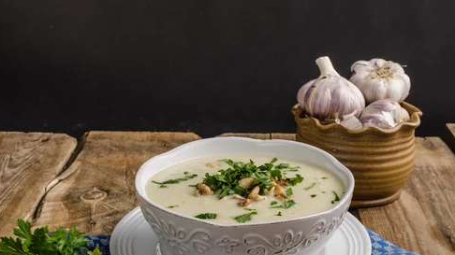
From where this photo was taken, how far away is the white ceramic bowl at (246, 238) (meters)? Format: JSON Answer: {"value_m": 0.768}
